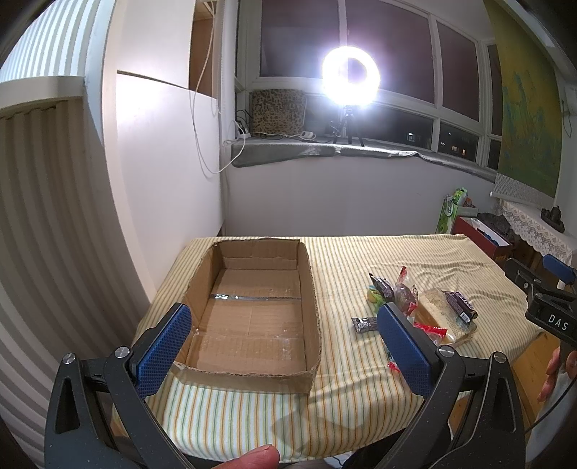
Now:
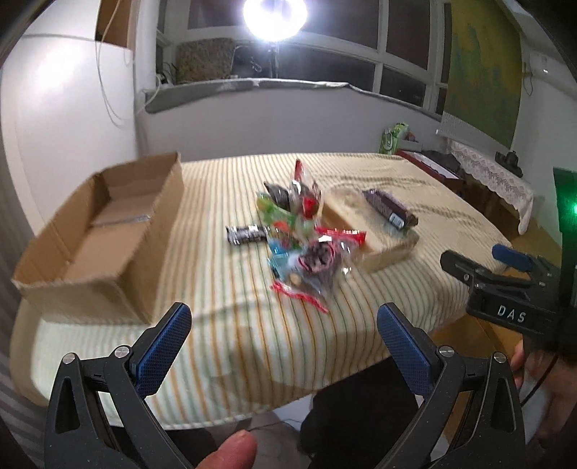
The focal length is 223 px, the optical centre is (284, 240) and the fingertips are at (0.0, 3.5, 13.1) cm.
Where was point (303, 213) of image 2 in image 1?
[407, 311]
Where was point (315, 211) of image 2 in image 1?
[413, 309]
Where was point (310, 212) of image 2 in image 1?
[411, 310]
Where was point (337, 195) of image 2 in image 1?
[426, 294]
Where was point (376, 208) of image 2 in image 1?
[452, 306]
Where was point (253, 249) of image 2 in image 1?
[371, 337]
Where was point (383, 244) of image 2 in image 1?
[455, 336]
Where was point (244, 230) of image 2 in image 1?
[365, 321]
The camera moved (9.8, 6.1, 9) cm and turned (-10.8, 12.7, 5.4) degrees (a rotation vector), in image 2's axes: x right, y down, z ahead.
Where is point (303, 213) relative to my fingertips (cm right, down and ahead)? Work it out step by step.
Match in image 1: (407, 311)
Lens distortion: too large to triangulate
Estimated depth ≈ 23.1 cm
Right of the camera = (x − centre x) × depth ÷ focal length = (303 − 284) × 23.1 ÷ 223 = 2.0 cm
Down from the camera = (y − centre y) × depth ÷ focal length = (213 − 240) × 23.1 ÷ 223 = -2.8 cm
Offset = (right, down, depth) − fingertips = (2.0, -2.8, 23.1) − (0.0, 3.5, 13.1) = (2.0, -6.3, 10.0) cm
Between the fingers? no
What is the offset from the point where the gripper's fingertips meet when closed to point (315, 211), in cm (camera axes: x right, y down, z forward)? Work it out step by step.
Match in image 1: (413, 309)
Lens distortion: too large to triangulate
Estimated depth ≈ 23.5 cm
Right of the camera = (x − centre x) × depth ÷ focal length = (315 − 284) × 23.5 ÷ 223 = 3.3 cm
Down from the camera = (y − centre y) × depth ÷ focal length = (211 − 240) × 23.5 ÷ 223 = -3.1 cm
Offset = (right, down, depth) − fingertips = (3.3, -3.1, 23.5) − (0.0, 3.5, 13.1) = (3.3, -6.6, 10.4) cm
Between the fingers? no
